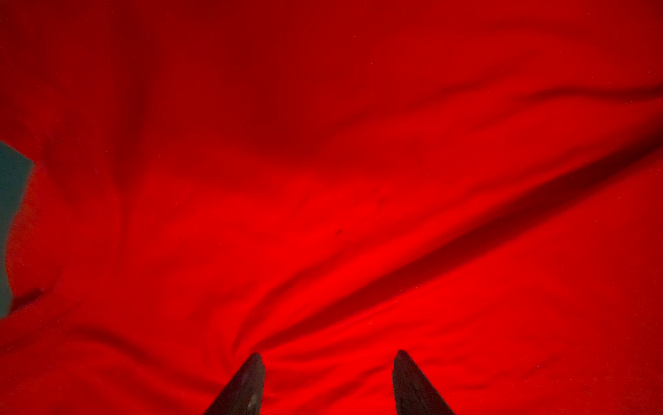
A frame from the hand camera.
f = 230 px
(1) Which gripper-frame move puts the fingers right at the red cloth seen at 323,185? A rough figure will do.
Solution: Left by 1 mm / up by 37 mm / forward by 86 mm
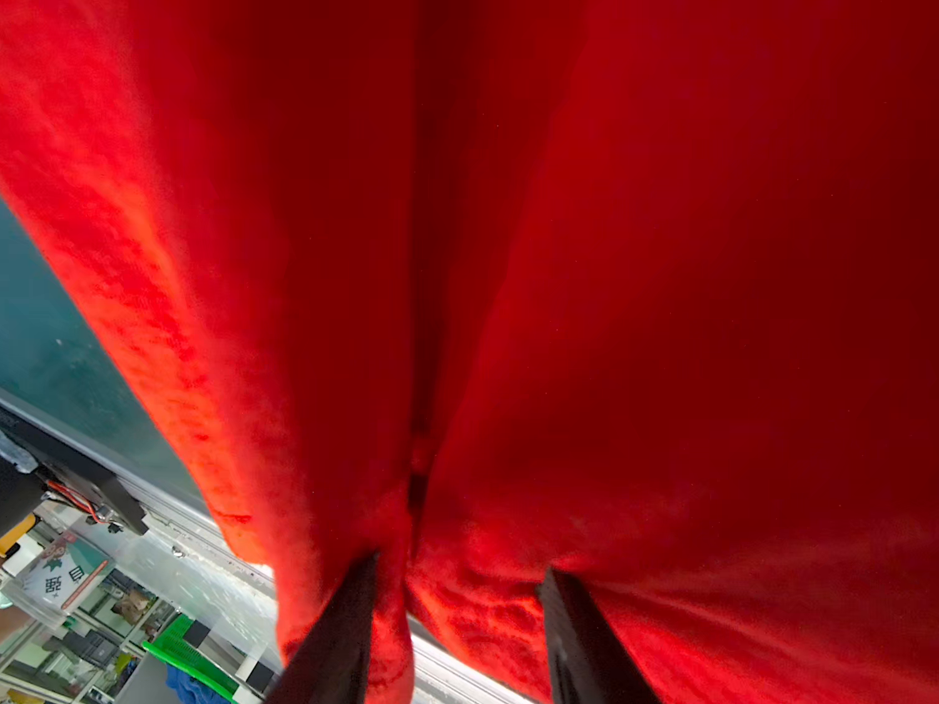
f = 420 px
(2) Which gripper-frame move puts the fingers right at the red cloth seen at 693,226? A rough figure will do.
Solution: Right by 29 mm / up by 78 mm / back by 12 mm
